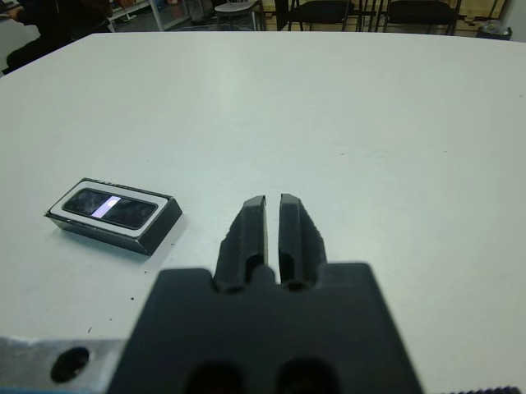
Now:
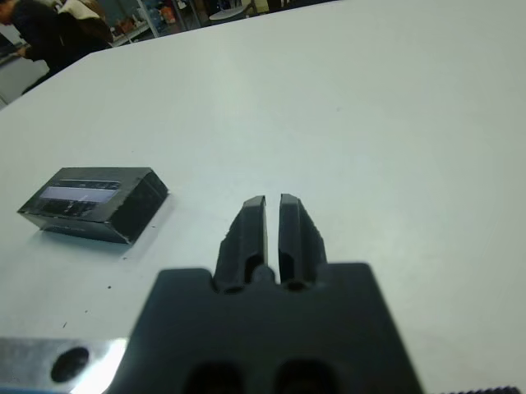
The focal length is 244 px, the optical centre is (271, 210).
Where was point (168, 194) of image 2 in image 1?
[182, 213]
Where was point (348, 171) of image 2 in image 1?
[346, 217]
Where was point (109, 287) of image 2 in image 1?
[132, 299]
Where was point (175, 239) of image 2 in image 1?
[193, 259]
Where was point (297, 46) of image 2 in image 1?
[308, 78]
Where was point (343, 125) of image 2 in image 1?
[344, 171]
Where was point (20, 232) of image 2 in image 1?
[31, 230]
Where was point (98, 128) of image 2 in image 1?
[108, 127]
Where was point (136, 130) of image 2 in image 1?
[149, 139]
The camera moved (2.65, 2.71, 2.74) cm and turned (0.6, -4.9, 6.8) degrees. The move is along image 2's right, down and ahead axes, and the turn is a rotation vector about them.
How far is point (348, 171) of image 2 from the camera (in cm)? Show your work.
Match in image 1: (346, 217)
Lens distortion: small
Corrected for the turn = (346, 217) rotated by (-0.6, 4.9, -6.8) degrees = (370, 209)
Shift in y = 209 - 171 = 38 px
Pixels from centre = 209 - 210 = -1 px
Depth = (focal length × move down - pixels from centre × move ahead) / shift = (244 × 2.71 - (-1) × 2.74) / 38 = (661.24 - (-2.74)) / 38 = 663.98 / 38 = 17.5 cm
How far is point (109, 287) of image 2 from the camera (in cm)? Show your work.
Match in image 1: (132, 299)
Lens distortion: small
Corrected for the turn = (132, 299) rotated by (-0.6, 4.9, -6.8) degrees = (169, 312)
Shift in x = 169 - 109 = 60 px
Pixels from centre = 169 - 271 = -102 px
Depth = (focal length × move right - pixels from centre × move ahead) / shift = (244 × 2.65 - (-102) × 2.74) / 60 = (646.6 - (-279.48)) / 60 = 926.08 / 60 = 15.4 cm
